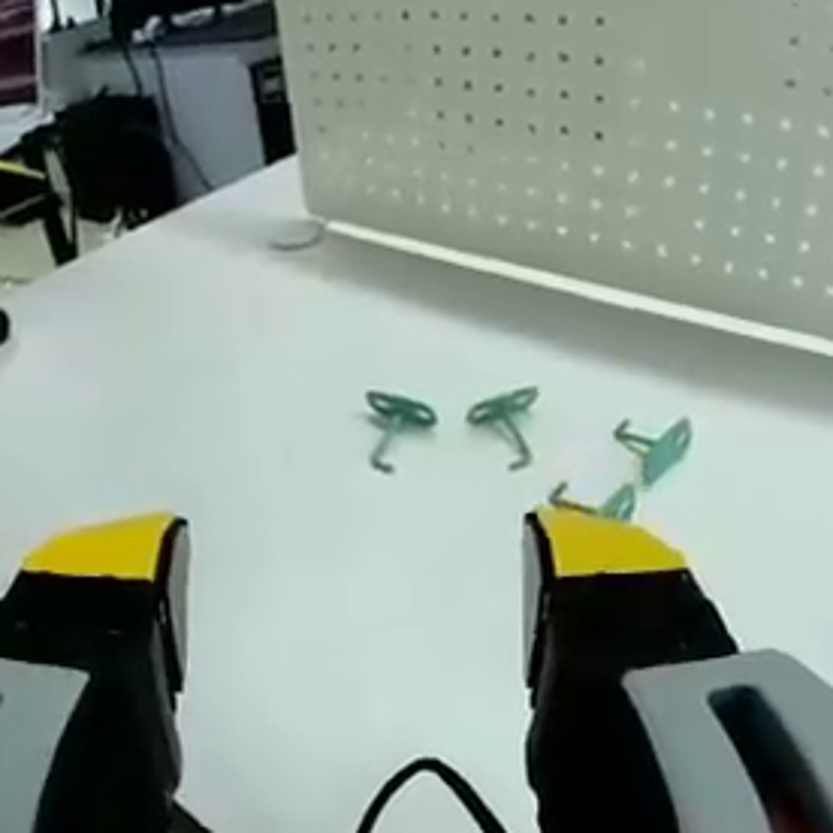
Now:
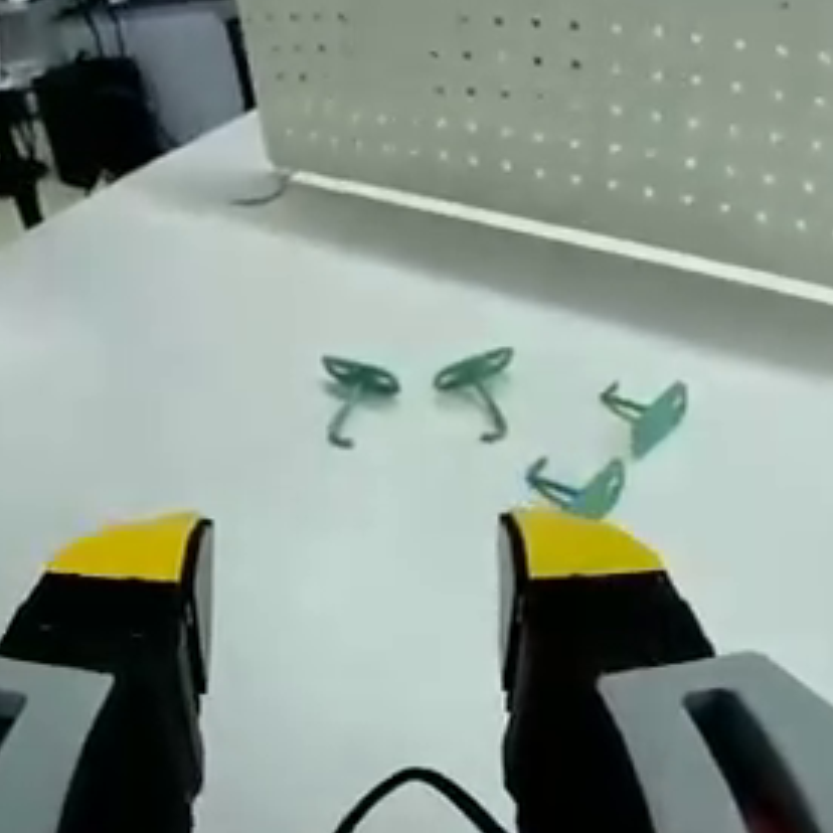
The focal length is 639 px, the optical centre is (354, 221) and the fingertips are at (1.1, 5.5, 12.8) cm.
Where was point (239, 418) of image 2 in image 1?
[284, 444]
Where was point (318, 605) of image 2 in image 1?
[357, 619]
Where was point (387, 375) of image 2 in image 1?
[426, 409]
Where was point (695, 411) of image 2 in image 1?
[700, 446]
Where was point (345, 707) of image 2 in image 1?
[382, 711]
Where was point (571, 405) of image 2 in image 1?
[589, 439]
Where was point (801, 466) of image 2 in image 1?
[796, 495]
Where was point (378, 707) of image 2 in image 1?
[413, 710]
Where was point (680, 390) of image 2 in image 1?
[685, 426]
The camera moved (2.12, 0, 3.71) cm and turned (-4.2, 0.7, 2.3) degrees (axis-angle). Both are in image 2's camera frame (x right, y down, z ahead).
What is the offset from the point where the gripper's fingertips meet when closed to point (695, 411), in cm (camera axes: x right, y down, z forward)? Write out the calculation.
In image 1: (700, 446)
Lens distortion: too large to triangulate
Depth ~ 27.6 cm
Right of the camera ~ 17.0 cm
Down from the camera ~ 9.5 cm
From the fingertips = (right, down, depth) - fingertips = (17.0, 9.5, 27.6) - (1.1, 5.5, 12.8) = (15.9, 4.0, 14.8) cm
Would the fingertips close on that exact spot? no
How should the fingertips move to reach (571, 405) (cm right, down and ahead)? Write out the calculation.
In image 1: (589, 439)
Lens distortion: too large to triangulate
Depth ~ 29.9 cm
Right of the camera ~ 10.9 cm
Down from the camera ~ 9.3 cm
From the fingertips = (right, down, depth) - fingertips = (10.9, 9.3, 29.9) - (1.1, 5.5, 12.8) = (9.8, 3.8, 17.1) cm
Would the fingertips close on that exact spot? no
